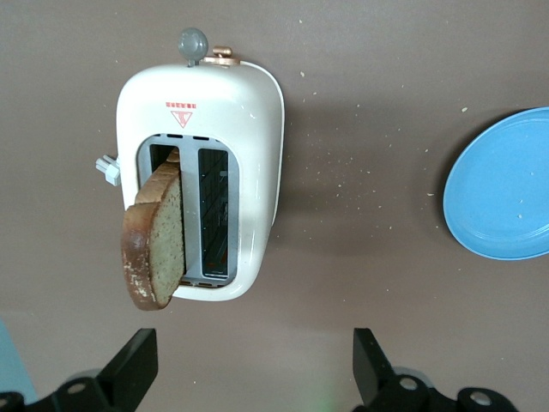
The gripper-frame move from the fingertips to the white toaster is 1.5 inches to the left, 5.2 inches up and 4.0 inches forward.
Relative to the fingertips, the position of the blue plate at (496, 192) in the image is higher.
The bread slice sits 4.5 inches from the gripper's fingertips.
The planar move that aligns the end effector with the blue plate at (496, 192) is 11.4 inches to the right and 2.4 inches up.
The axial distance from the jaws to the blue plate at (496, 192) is 10.4 inches.
